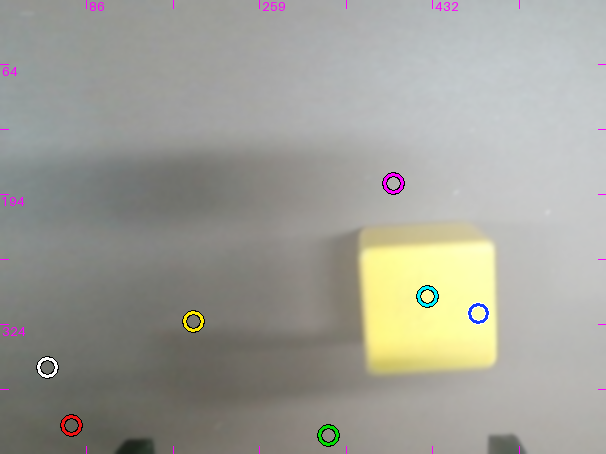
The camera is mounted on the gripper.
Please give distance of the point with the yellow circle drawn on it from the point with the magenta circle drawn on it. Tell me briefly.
Roughly 11.4 cm in a straight line.
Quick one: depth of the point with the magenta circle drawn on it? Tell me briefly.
It's 25.1 cm away.
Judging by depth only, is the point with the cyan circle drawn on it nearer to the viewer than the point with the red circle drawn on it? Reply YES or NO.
YES
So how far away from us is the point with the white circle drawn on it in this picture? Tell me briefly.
Roughly 28.2 cm from the viewpoint.
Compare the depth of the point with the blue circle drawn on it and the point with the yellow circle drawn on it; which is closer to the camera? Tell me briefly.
I'd say the point with the blue circle drawn on it.
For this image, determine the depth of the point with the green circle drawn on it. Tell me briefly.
The camera is 27.2 cm from the point with the green circle drawn on it.
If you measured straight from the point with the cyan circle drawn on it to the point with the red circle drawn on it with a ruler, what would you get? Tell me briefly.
Somewhere around 19.1 cm.
